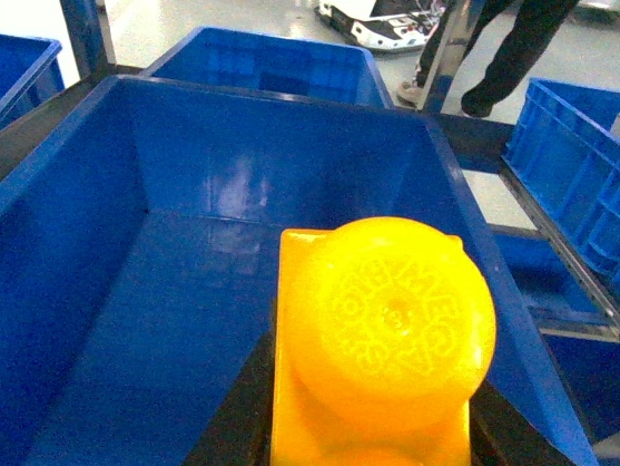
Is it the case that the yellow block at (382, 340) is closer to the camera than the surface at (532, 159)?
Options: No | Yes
Yes
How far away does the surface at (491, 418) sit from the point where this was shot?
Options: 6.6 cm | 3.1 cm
6.6 cm
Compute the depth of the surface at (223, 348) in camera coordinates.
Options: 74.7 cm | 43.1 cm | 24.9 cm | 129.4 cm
43.1 cm
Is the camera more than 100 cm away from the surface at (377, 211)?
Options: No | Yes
No
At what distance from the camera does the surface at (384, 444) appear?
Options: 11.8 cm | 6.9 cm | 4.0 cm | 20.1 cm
6.9 cm
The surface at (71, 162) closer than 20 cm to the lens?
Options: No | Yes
No
